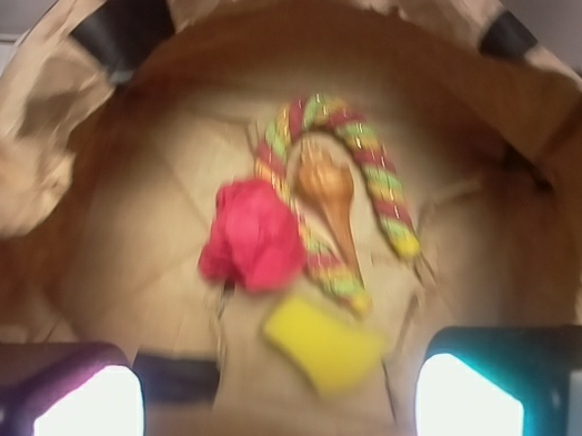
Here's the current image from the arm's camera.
**Question:** Is the camera more than 200 millimeters away from the point at (535, 66)? Answer yes or no.
**Answer:** No.

**Question:** The point at (548, 260) is how far from the camera? Tell me briefly.
**Answer:** Around 195 millimeters.

**Question:** Find the distance between the point at (369, 131) and the camera. Tell me briefly.
**Answer:** Looks like 207 millimeters.

**Question:** Straight-line distance, the point at (369, 131) to the point at (417, 265)? Tell me briefly.
**Answer:** Around 80 millimeters, point to point.

